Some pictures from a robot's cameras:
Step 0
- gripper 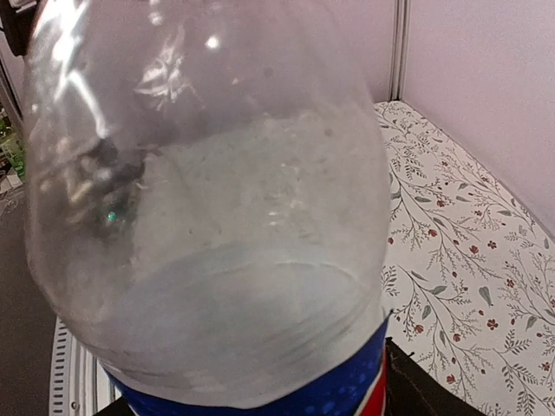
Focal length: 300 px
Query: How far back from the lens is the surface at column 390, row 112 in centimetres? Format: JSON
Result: {"answer_cm": 71.0}
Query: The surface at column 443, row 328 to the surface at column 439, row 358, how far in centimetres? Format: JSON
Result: {"answer_cm": 4.1}
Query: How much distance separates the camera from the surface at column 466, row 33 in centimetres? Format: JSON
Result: {"answer_cm": 46.7}
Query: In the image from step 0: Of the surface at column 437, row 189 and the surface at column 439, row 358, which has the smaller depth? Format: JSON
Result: {"answer": "surface at column 439, row 358"}
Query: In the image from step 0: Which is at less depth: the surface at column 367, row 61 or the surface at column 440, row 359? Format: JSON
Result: {"answer": "surface at column 440, row 359"}
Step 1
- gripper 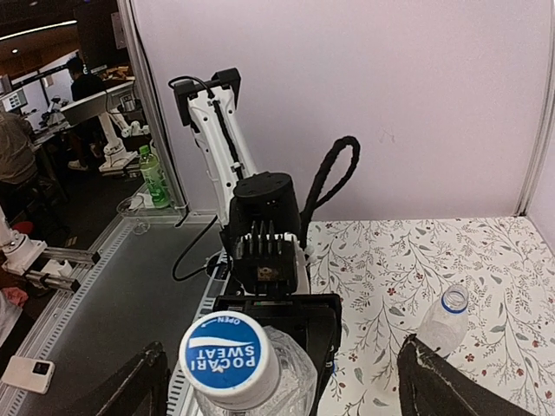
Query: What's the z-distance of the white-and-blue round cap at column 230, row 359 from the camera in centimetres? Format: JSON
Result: {"answer_cm": 7.9}
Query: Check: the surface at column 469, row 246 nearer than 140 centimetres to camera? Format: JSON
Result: {"answer": true}
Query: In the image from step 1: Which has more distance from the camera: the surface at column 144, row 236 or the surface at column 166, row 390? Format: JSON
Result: {"answer": "surface at column 144, row 236"}
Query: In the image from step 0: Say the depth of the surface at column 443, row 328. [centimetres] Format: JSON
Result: {"answer_cm": 31.1}
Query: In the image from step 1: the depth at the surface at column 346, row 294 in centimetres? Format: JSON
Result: {"answer_cm": 55.7}
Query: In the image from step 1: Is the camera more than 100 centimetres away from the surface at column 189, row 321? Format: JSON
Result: {"answer": false}
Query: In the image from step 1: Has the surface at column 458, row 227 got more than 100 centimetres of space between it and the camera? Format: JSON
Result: {"answer": false}
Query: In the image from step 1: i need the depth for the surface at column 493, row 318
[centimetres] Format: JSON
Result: {"answer_cm": 43.4}
